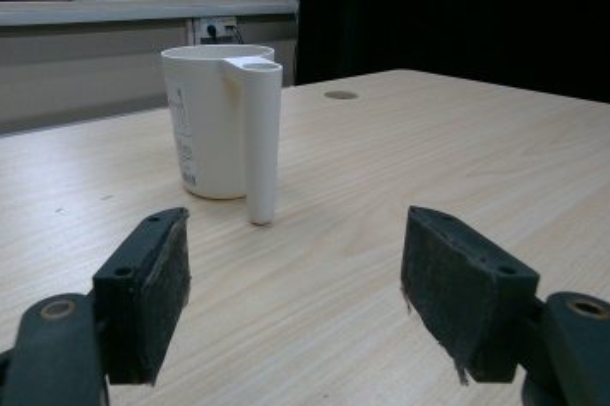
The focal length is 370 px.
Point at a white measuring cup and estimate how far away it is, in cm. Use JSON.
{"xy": [218, 120], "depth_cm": 23.3}
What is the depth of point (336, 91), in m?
0.553
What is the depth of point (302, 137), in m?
0.382
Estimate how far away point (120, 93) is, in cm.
149.4
